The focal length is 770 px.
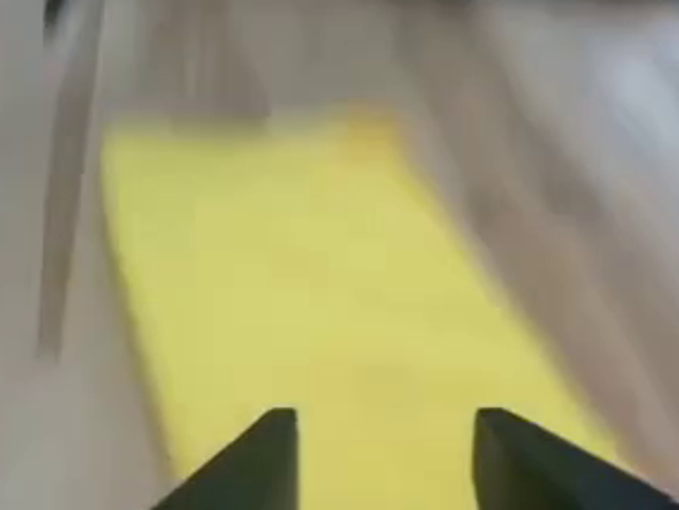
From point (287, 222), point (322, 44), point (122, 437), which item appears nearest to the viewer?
point (122, 437)

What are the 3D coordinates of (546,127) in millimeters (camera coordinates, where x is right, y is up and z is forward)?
(117, 72, 449)

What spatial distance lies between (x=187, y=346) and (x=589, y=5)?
455mm

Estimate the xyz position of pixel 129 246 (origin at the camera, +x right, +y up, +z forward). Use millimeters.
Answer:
(-87, 3, 319)

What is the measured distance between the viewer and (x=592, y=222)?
38.3 centimetres

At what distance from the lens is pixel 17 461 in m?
0.235

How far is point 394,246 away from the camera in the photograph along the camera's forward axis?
34.6 centimetres

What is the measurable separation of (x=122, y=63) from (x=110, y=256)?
163mm

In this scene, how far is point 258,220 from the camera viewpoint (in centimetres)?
34.5

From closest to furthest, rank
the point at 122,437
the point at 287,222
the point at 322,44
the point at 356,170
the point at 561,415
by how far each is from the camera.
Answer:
the point at 122,437 < the point at 561,415 < the point at 287,222 < the point at 356,170 < the point at 322,44

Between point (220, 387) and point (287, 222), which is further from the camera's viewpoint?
point (287, 222)

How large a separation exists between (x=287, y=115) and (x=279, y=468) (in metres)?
0.348

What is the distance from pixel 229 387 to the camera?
27.1 cm

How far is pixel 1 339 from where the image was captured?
0.889 ft

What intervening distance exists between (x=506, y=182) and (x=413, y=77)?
10.7 centimetres

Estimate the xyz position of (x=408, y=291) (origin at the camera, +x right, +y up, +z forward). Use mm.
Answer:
(28, -16, 323)

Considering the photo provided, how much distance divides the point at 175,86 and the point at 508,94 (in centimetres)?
19.6

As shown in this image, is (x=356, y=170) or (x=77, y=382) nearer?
(x=77, y=382)

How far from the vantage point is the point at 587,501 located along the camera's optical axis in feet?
0.246

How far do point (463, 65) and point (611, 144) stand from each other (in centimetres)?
10.5

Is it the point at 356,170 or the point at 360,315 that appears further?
the point at 356,170

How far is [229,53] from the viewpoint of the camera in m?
0.461

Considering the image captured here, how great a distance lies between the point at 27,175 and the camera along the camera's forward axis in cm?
34.5
